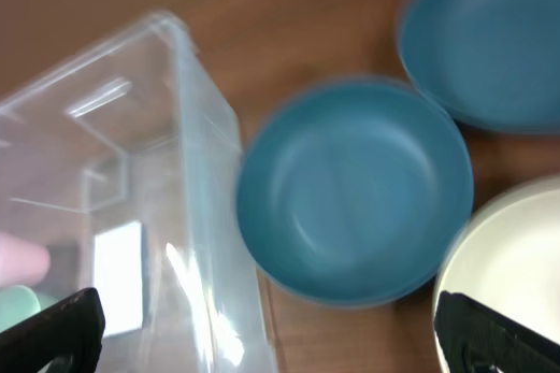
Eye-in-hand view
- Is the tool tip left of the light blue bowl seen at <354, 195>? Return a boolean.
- True
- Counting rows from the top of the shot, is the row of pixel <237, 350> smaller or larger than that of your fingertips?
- Larger
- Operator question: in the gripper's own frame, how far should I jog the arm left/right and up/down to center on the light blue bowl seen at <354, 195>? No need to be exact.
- Right 3 in / down 3 in
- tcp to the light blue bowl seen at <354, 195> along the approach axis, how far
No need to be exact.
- 9 in
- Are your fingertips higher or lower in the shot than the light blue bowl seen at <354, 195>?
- Lower
